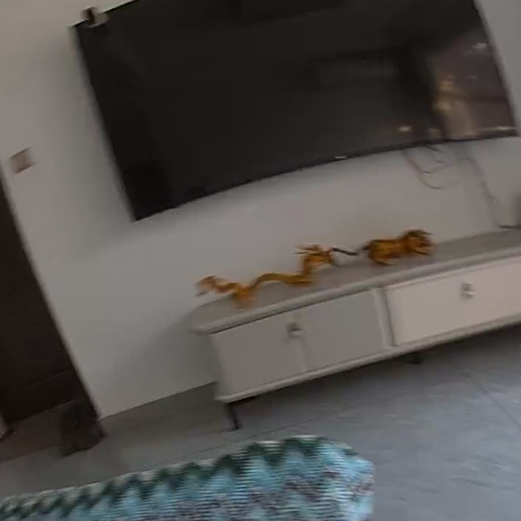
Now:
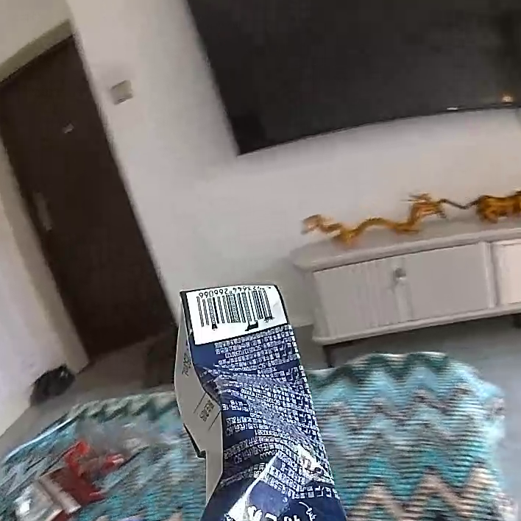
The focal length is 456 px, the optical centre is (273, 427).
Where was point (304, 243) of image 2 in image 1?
[200, 305]
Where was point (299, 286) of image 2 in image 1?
[198, 347]
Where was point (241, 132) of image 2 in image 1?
[135, 199]
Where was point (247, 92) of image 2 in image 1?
[141, 157]
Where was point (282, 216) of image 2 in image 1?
[177, 281]
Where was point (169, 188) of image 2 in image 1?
[70, 257]
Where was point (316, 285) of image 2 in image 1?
[213, 347]
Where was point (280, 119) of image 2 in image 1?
[173, 182]
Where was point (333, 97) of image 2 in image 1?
[224, 156]
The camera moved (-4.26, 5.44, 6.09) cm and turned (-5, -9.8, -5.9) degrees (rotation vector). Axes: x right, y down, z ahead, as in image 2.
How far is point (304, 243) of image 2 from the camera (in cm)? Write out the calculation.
Same point in image 1: (200, 305)
Lens distortion: too large to triangulate
Depth: about 160.1 cm
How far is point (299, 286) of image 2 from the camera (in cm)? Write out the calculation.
Same point in image 1: (198, 347)
Lens distortion: too large to triangulate
Depth: about 170.6 cm
